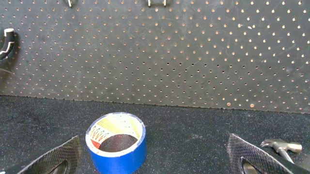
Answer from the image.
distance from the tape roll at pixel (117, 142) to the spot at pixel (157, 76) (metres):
0.144
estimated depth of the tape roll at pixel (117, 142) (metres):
0.267
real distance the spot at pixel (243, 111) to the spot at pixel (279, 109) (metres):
0.070
